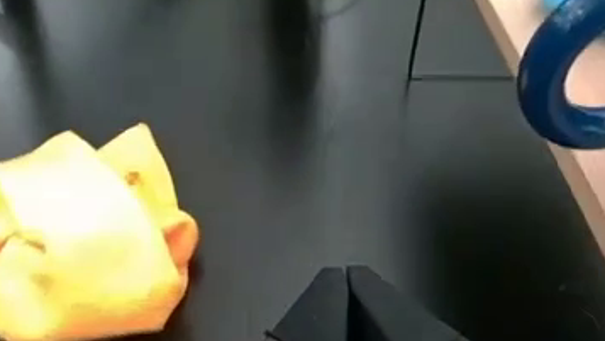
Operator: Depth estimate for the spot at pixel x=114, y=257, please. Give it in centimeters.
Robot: around 30.8 cm
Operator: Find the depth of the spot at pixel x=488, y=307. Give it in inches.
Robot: around 13.5 in
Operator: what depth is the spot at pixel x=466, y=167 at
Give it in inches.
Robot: around 17.4 in
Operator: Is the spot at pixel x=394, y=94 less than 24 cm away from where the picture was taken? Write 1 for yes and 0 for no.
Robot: 0
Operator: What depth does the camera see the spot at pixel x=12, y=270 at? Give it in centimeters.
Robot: around 31.4 cm
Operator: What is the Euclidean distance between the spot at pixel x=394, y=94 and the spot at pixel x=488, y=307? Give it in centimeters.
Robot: around 23.6 cm
